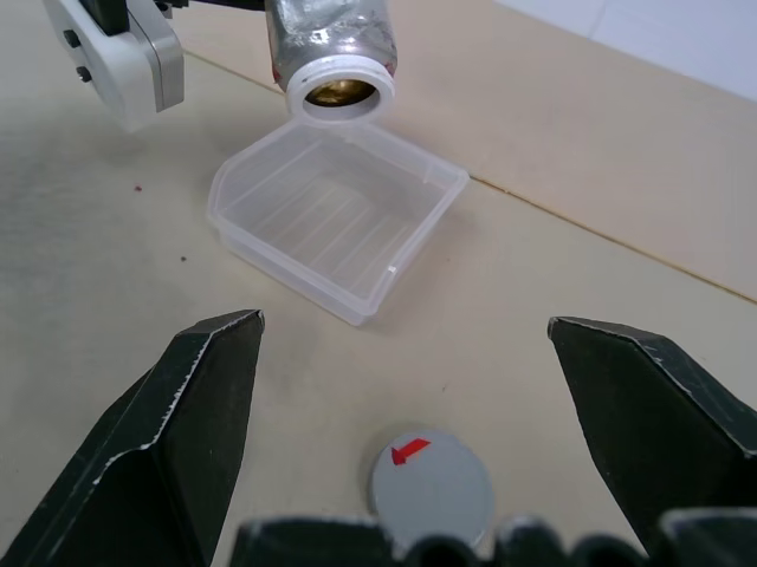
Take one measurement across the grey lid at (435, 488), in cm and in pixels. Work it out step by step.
Physical span ≈ 4.8 cm
Edges: (369, 491), (491, 487)
Span in pixels = √((491 - 369)² + (491 - 487)²) = 122 px
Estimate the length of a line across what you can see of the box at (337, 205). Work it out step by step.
Physical span ≈ 11.6 cm
Edges: (245, 150), (416, 252)
Span in pixels = √((416 - 245)² + (252 - 150)²) = 199 px
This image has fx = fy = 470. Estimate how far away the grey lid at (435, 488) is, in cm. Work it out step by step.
Distance = focal length · physical span / span in pixels = 470 · 4.8 / 122 = 18.5 cm
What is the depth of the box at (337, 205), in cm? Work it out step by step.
Distance = focal length · physical span / span in pixels = 470 · 11.6 / 199 = 27.4 cm
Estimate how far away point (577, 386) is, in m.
0.09
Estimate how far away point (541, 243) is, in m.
0.29
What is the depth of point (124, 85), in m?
0.20
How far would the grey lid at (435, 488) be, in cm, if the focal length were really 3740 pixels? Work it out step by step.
Distance = focal length · physical span / span in pixels = 3740 · 4.8 / 122 = 147.1 cm
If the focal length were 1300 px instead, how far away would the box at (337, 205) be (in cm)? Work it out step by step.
Distance = focal length · physical span / span in pixels = 1300 · 11.6 / 199 = 75.8 cm
